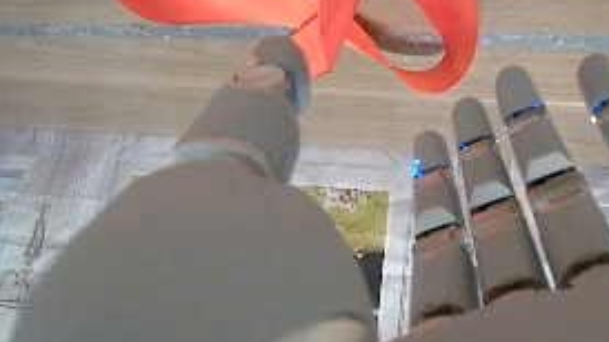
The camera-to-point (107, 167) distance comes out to twenty-eight inches.
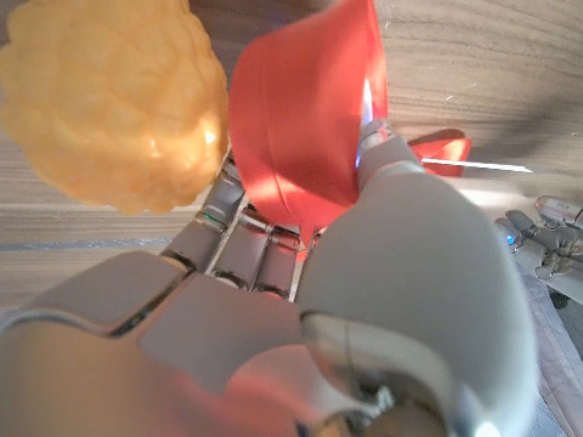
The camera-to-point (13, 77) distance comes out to three inches.
